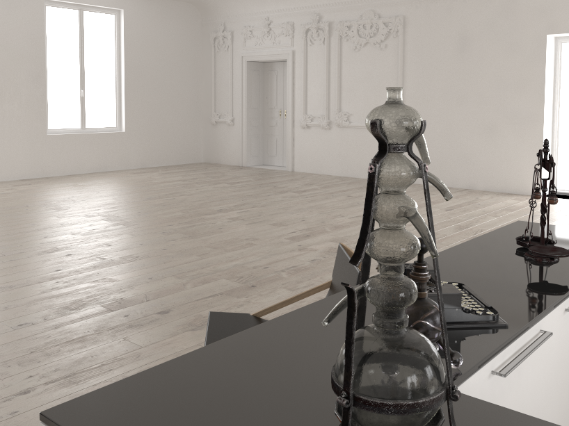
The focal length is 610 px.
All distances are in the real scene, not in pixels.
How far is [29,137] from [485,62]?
27.8ft

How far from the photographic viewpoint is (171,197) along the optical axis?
9.63 metres

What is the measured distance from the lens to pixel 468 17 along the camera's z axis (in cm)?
1021

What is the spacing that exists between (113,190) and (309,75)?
4747mm

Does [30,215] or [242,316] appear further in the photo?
[30,215]

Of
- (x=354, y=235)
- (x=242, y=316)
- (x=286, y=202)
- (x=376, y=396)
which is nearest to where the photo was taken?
(x=376, y=396)

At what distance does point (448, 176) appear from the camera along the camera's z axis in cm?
1090

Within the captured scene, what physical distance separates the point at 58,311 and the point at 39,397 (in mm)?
1332

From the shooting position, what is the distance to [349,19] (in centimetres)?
1177

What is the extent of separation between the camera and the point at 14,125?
1144 centimetres

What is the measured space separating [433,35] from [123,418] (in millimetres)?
10487

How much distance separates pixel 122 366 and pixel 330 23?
9.83m

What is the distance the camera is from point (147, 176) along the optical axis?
12189mm

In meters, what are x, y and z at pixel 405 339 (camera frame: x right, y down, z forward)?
(0.22, 0.23, 1.17)

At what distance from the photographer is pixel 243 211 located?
847 centimetres

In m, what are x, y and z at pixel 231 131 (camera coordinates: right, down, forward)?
(-1.23, -1.91, 14.31)

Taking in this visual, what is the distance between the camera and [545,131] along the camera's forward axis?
9782 mm

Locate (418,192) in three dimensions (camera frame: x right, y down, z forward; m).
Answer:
(2.23, -0.34, 10.24)

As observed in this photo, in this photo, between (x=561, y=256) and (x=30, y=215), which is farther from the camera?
(x=30, y=215)

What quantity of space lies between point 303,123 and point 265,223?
5.53 metres

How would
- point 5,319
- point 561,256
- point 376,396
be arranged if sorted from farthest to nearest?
point 5,319 > point 561,256 > point 376,396

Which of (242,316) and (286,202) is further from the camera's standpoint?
(286,202)

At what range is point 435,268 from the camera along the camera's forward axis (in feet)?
3.72
